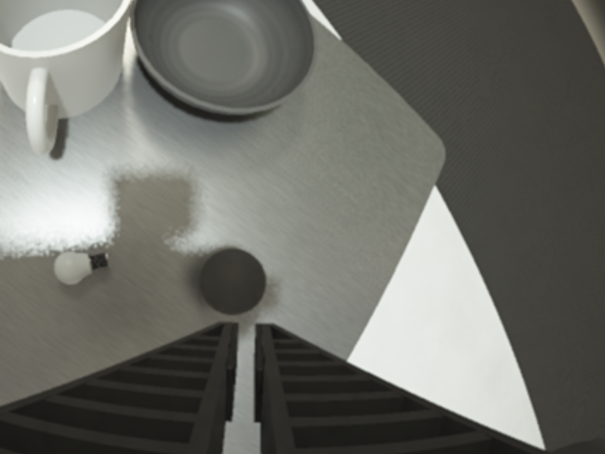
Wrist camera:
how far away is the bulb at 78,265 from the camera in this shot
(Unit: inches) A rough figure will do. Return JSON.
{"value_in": 8}
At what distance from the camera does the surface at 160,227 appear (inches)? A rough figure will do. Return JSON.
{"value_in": 10}
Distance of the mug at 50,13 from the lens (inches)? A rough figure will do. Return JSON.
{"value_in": 8}
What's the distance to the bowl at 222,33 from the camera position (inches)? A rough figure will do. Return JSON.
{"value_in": 11}
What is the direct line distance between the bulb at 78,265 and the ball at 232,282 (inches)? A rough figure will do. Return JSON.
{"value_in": 4}
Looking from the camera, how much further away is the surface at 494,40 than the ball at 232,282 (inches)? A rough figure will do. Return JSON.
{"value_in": 68}
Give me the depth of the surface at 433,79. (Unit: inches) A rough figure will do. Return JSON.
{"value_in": 64}
